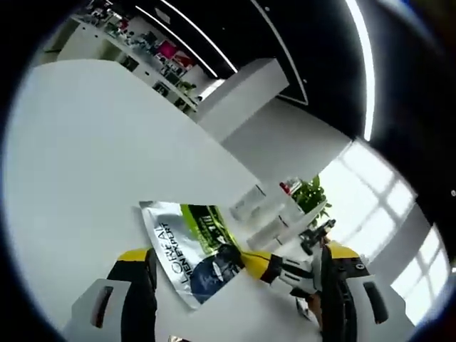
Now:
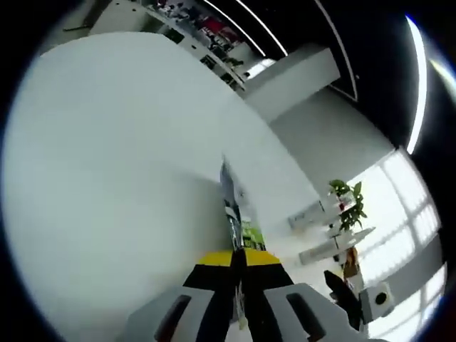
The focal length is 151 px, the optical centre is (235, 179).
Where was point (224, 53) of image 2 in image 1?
[177, 78]
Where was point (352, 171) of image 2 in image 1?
[310, 170]
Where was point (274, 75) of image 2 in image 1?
[225, 92]
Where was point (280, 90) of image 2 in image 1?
[231, 107]
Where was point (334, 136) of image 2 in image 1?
[289, 143]
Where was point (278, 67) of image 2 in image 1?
[229, 83]
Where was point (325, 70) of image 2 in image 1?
[274, 80]
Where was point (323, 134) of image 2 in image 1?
[277, 143]
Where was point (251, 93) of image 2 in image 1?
[203, 114]
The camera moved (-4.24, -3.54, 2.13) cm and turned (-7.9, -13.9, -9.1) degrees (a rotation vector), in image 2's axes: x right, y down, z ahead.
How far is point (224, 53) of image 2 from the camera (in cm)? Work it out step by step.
Same point in image 1: (177, 78)
Lens distortion: too large to triangulate
Estimated depth ≈ 274.8 cm
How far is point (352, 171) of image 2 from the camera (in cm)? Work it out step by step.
Same point in image 1: (310, 170)
Lens distortion: too large to triangulate
Estimated depth ≈ 190.3 cm
